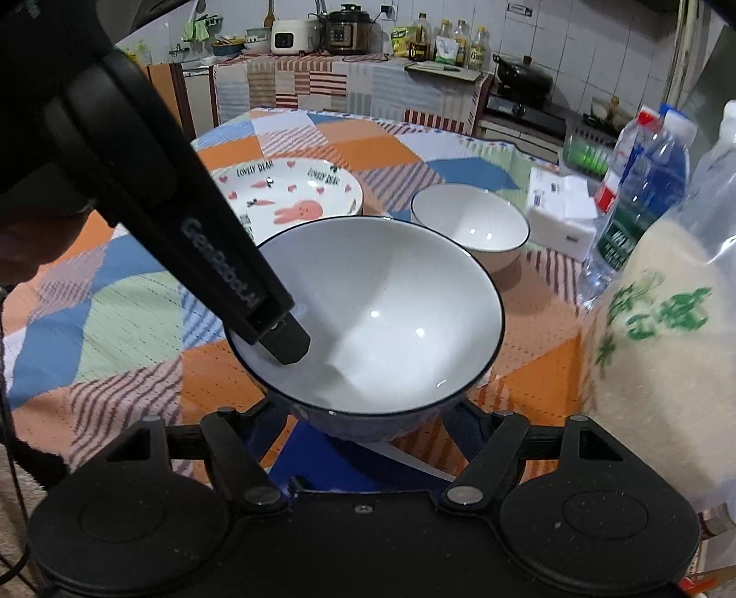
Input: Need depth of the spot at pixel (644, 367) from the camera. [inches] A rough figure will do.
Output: Somewhere near 5 inches.
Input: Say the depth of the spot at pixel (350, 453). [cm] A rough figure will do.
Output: It's 22 centimeters away.
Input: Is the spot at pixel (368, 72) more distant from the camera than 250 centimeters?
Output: no
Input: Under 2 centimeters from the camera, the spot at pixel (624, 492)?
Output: no
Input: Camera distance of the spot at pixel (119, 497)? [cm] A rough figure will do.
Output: Close to 5 centimeters.
